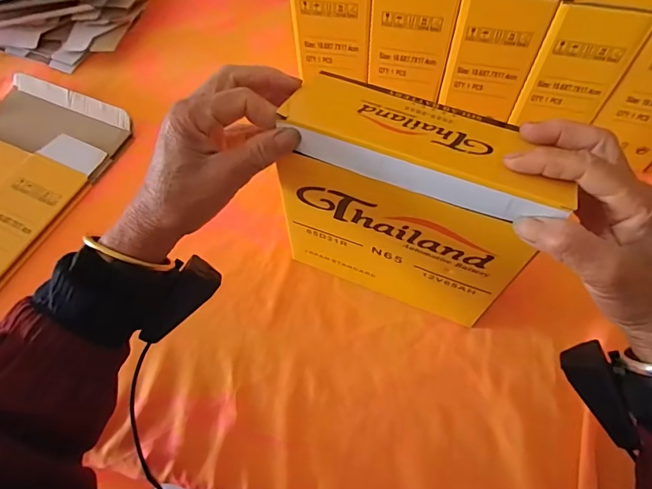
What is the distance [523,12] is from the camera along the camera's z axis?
0.389 meters

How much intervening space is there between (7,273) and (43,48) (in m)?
0.345

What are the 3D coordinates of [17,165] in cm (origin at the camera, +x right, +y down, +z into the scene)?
(-35.0, -9.0, 49.4)

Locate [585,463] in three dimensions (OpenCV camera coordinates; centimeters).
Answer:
(20.6, 17.5, 34.7)

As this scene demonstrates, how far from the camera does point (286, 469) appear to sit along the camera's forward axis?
35.8 centimetres

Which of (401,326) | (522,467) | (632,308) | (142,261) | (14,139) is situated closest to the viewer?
(632,308)

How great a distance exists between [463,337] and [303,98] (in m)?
0.264

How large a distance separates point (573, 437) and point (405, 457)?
0.455 ft

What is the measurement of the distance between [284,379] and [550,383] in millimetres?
237

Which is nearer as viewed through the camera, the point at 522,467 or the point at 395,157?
the point at 395,157

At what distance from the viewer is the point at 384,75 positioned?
19.05 inches

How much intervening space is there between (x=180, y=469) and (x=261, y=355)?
0.367ft

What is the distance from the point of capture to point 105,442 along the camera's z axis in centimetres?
37.2

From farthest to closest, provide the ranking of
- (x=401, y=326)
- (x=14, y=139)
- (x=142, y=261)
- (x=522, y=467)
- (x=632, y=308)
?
1. (x=14, y=139)
2. (x=401, y=326)
3. (x=522, y=467)
4. (x=142, y=261)
5. (x=632, y=308)

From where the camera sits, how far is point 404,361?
401 mm

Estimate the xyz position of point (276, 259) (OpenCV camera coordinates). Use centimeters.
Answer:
(-5.2, 1.5, 45.3)

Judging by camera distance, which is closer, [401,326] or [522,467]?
[522,467]

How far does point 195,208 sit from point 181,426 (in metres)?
0.210

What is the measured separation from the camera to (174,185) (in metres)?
0.266

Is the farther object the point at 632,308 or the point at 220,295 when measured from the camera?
the point at 220,295

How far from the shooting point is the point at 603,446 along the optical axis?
35.3 centimetres

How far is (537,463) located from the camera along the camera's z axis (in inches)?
13.80

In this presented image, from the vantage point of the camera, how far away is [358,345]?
408 millimetres
